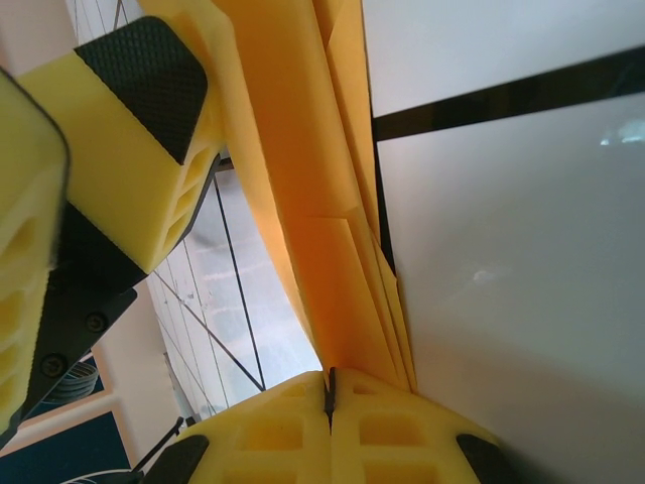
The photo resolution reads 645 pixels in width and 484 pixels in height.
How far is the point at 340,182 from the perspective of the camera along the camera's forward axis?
0.08 meters

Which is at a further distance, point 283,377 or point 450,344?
point 283,377

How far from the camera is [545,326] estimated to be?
5.0 centimetres

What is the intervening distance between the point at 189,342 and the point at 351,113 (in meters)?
0.33

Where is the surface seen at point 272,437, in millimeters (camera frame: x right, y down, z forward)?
(-9, 35, 72)

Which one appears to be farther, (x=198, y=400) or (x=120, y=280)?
(x=198, y=400)

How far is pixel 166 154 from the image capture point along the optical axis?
3.32 inches

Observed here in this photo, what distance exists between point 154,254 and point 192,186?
0.02 m

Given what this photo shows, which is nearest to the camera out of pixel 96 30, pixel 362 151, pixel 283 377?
pixel 362 151

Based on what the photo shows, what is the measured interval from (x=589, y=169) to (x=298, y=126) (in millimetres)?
52

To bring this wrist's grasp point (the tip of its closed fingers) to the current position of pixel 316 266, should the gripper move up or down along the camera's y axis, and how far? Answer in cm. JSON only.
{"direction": "up", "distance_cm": 3.0}

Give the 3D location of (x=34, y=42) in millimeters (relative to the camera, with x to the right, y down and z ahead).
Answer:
(-434, -307, 596)

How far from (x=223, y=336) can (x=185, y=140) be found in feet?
0.53

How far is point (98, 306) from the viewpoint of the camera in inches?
4.53

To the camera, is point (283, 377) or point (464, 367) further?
point (283, 377)

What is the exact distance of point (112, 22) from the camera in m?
0.26

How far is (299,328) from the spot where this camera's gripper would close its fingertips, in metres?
0.03

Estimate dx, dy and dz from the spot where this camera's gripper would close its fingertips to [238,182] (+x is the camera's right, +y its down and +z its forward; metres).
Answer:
(-0.030, -0.056, 0.040)

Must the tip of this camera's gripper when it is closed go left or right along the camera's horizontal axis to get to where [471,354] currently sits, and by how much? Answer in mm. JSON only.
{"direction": "right", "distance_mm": 21}

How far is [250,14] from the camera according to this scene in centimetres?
7.4

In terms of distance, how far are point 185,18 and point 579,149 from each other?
70 millimetres

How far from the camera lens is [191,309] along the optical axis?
0.982 feet

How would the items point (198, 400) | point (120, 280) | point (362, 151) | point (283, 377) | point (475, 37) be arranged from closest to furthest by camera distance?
1. point (475, 37)
2. point (362, 151)
3. point (120, 280)
4. point (283, 377)
5. point (198, 400)

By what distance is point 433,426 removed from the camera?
6.5cm

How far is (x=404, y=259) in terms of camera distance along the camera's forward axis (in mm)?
70

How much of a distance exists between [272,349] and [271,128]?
0.309ft

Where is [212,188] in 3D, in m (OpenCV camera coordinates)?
(-0.045, -0.024, 0.162)
